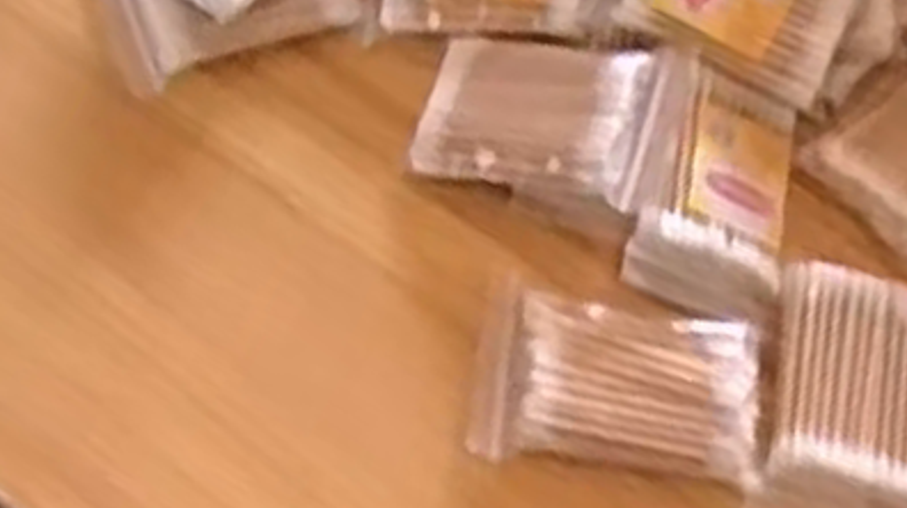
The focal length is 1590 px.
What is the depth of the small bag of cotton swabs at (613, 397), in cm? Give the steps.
Edges: (478, 370), (760, 410)
Physical size ≈ 9.3 cm
Size in the image = √((760 - 478)² + (410 - 370)²) = 285 px
Depth = focal length × physical size / size in the image = 1590 × 9.3 / 285 = 51.9 cm
